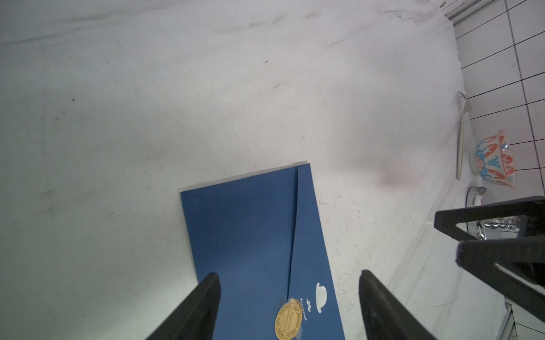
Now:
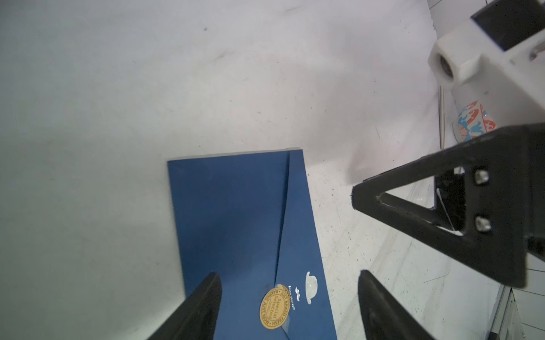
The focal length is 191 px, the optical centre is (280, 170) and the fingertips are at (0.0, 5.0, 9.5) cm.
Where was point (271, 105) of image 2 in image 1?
[313, 130]
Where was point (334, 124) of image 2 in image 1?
[365, 150]
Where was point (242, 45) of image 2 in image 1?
[294, 75]
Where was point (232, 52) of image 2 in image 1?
[285, 81]
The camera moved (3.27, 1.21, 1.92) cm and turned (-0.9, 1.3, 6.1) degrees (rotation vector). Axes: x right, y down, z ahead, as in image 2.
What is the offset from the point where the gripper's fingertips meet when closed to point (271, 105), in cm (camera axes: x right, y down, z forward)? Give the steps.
In image 1: (313, 130)
Lens distortion: small
With the camera's turn undone = (313, 130) rotated by (0.9, -1.3, -6.1) degrees = (304, 124)
Shift in x = 304 − 271 = 33 px
Pixels from centre = 304 − 280 = 24 px
Depth = (focal length × move right − pixels from centre × move ahead) / shift = (191 × 3.27 − 24 × 1.92) / 33 = (624.57 − 46.08) / 33 = 578.49 / 33 = 17.5 cm
Right of the camera ≈ -0.9 cm
Down from the camera ≈ -5.6 cm
Offset = (right, down, depth) − fingertips = (-0.9, -5.6, 17.5) − (0.0, 5.0, 9.5) = (-0.9, -10.6, 8.0) cm
Between the fingers? no
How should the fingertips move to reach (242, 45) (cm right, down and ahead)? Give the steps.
In image 1: (294, 75)
Lens distortion: small
With the camera's turn undone = (294, 75) rotated by (0.9, -1.3, -6.1) degrees = (279, 71)
Shift in x = 279 − 242 = 37 px
Pixels from centre = 279 − 280 = -1 px
Depth = (focal length × move right − pixels from centre × move ahead) / shift = (191 × 3.27 − (-1) × 1.92) / 37 = (624.57 − (-1.92)) / 37 = 626.49 / 37 = 16.9 cm
Right of the camera ≈ -3.4 cm
Down from the camera ≈ -10.5 cm
Offset = (right, down, depth) − fingertips = (-3.4, -10.5, 16.9) − (0.0, 5.0, 9.5) = (-3.4, -15.5, 7.4) cm
Between the fingers? no
